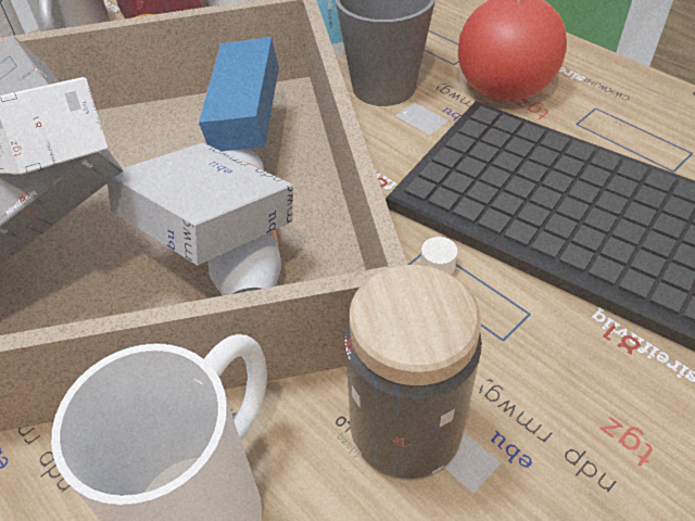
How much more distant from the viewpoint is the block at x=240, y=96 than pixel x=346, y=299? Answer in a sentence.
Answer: The distance from the camera to the block at x=240, y=96 exceeds that to pixel x=346, y=299 by 10.0 centimetres.
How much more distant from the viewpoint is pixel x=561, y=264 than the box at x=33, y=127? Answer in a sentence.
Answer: The distance from the camera to pixel x=561, y=264 exceeds that to the box at x=33, y=127 by 10.8 centimetres.
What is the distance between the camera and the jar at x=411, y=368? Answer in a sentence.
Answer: From the lens, the jar at x=411, y=368 is about 27.7 centimetres away.
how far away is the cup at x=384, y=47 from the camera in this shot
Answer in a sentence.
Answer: The range from the camera to the cup at x=384, y=47 is 51.2 centimetres.
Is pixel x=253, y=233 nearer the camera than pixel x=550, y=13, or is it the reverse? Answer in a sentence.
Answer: Looking at pixel x=253, y=233 and pixel x=550, y=13, what sits nearer the lens is pixel x=253, y=233.
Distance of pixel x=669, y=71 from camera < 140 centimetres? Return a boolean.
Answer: false
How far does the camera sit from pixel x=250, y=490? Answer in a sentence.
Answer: The distance between the camera and pixel x=250, y=490 comes out to 31.6 centimetres.
